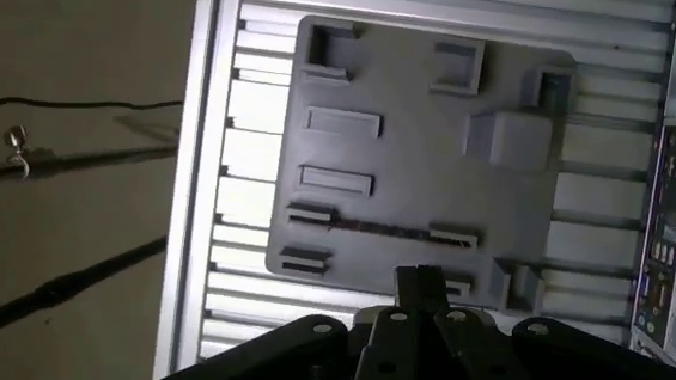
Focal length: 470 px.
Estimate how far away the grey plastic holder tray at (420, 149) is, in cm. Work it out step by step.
Real span ~ 21.5 cm
Opposite edges: (283, 144), (555, 184)
Span in the image = sqrt((555 - 283)**2 + (184 - 144)**2) = 275 px
Depth = focal length * real span / span in the image = 470 * 21.5 / 275 = 36.7 cm
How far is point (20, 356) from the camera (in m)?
1.18
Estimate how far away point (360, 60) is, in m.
0.37
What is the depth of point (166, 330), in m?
0.38
